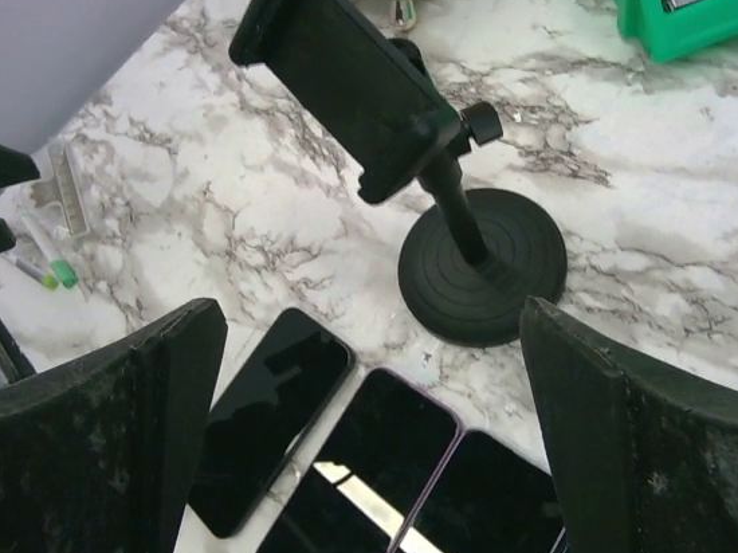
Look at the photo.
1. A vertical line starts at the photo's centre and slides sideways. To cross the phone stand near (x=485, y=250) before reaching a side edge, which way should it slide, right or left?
right
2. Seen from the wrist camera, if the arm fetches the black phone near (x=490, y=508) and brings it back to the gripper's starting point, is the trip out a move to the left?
no
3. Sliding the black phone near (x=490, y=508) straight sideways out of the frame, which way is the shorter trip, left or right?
right
